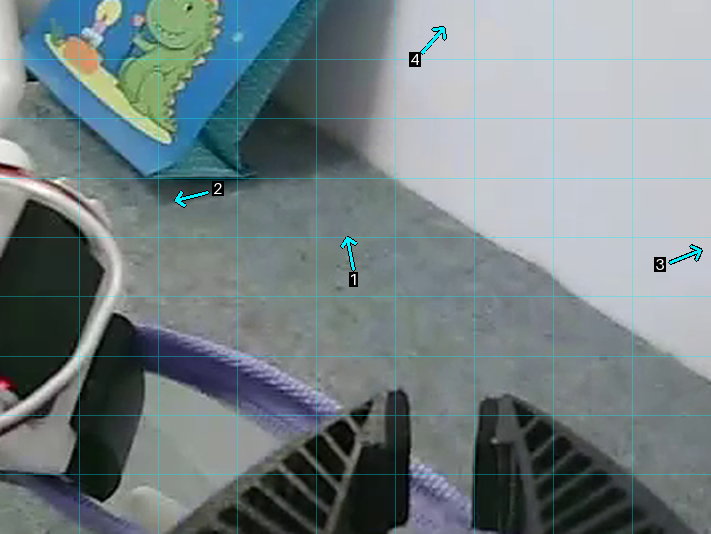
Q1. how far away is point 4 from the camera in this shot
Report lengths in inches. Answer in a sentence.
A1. Judging by eye, point 4 is 23.6 inches from the camera.

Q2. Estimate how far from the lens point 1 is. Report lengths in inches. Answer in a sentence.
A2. In camera coordinates, point 1 has a depth of 21.8 inches.

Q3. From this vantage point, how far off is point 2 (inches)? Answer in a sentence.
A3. The camera is separated from point 2 by 22.1 inches.

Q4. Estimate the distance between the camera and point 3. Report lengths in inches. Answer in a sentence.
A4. The distance between the camera and point 3 comes out to 20.0 inches.

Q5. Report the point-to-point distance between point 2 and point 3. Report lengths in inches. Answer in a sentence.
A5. The segment joining point 2 and point 3 has a length of 12.4 inches.

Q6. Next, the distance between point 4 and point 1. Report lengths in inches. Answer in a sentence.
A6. The distance separating point 4 and point 1 is roughly 6.4 inches.

